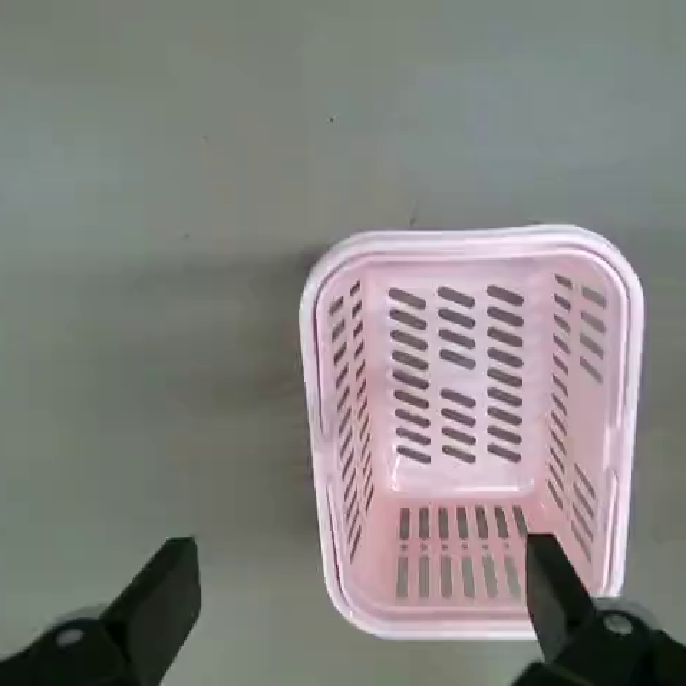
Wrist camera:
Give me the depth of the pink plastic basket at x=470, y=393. about 493 mm
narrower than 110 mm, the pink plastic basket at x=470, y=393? no
